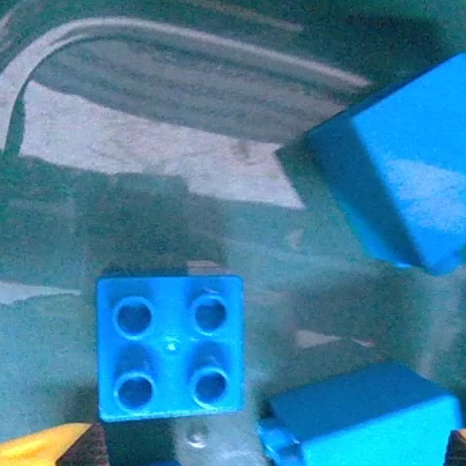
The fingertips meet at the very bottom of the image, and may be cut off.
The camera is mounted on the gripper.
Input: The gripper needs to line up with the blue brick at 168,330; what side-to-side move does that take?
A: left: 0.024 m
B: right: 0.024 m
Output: A
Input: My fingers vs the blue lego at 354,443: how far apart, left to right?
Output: right: 0.017 m
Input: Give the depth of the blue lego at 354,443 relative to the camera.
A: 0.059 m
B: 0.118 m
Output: B
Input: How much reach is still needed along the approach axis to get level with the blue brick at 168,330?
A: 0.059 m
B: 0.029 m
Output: B
